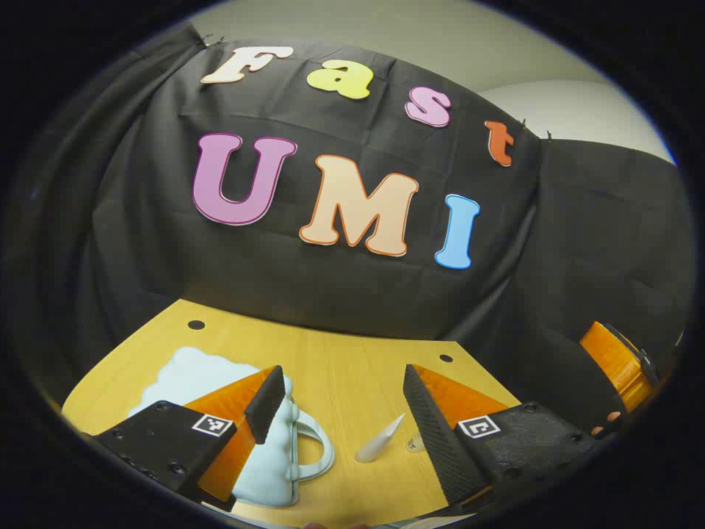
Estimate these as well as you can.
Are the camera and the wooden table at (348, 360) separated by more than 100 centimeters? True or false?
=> false
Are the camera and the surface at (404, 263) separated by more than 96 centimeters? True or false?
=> false
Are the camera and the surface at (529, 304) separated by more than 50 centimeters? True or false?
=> true
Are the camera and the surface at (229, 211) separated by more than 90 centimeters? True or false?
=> false
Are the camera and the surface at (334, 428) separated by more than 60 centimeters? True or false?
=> false
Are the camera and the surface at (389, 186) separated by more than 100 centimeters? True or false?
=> false
